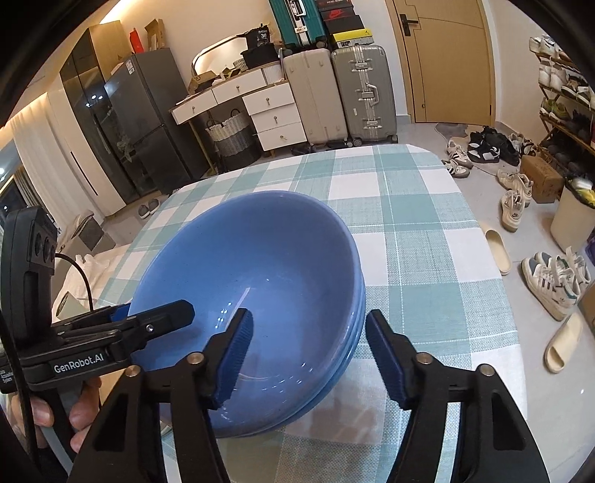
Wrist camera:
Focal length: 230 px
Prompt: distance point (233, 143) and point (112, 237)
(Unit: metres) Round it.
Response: 2.01 m

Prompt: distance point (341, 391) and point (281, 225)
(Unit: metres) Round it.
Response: 0.16 m

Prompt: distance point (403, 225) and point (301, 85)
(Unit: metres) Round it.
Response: 1.66 m

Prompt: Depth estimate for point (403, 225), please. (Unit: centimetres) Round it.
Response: 30 cm

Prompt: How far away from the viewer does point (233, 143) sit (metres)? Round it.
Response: 1.84 m

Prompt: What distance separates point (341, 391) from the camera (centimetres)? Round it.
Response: 19 cm

